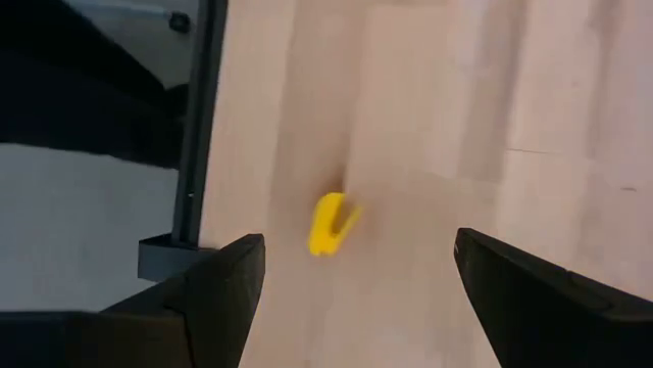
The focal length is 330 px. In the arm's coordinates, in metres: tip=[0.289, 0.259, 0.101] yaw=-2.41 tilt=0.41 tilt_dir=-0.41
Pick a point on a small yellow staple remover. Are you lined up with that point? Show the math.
Small yellow staple remover: at (331, 222)
Going straight down, the gripper lands at: (372, 217)
Error right in the picture ~ -0.022 m
Error up in the picture ~ -0.002 m
Picture right, in the arm's axes = (cos(yaw), sin(yaw)) = (cos(-2.41), sin(-2.41)) = (-0.744, -0.668)
Picture up, in the arm's axes = (-sin(yaw), cos(yaw)) = (0.668, -0.744)
Move = error right * picture right + error up * picture up = -0.022 * (-0.744, -0.668) + (-0.002) * (0.668, -0.744) = (0.015, 0.016) m
Goal = tip + move = (0.289, 0.259) + (0.015, 0.016) = (0.304, 0.275) m
Length of the move = sqrt(0.015**2 + 0.016**2) = 0.022 m
Lined up (within 0.02 m)? 0.022 >= 0.02, so no
